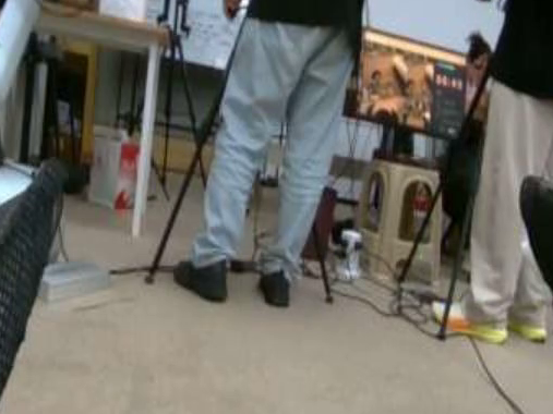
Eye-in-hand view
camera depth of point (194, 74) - 14.1 ft
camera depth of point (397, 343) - 5.8 ft
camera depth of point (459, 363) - 5.6 ft
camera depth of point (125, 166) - 8.9 ft
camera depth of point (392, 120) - 8.2 ft
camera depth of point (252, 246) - 8.1 ft
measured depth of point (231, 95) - 5.8 ft
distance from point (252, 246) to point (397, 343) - 2.9 ft
